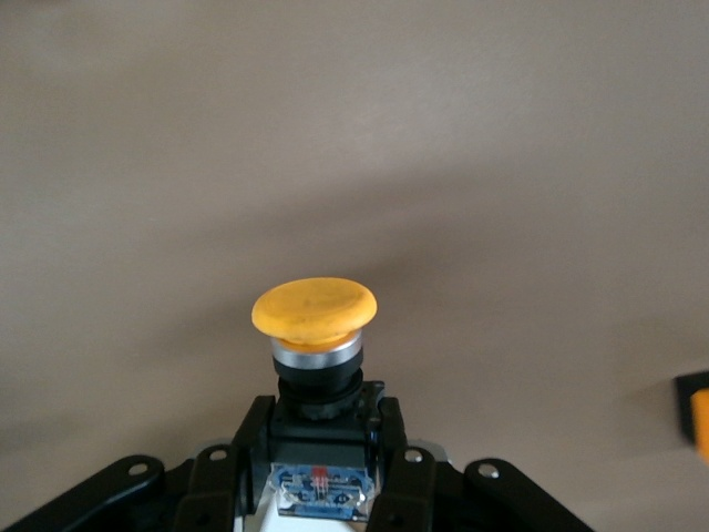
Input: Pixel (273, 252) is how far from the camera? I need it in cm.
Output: 45.4
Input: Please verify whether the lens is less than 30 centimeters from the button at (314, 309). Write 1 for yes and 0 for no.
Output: 1
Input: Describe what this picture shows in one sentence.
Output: A yellow mushroom-shaped push button stands between black gripper parts in front of a plain greyish-beige surface.
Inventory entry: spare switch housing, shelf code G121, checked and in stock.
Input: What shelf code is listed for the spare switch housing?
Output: Shelf code G121
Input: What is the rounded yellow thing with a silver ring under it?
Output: It is a mushroom-shaped push button.
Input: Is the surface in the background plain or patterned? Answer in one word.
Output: Plain
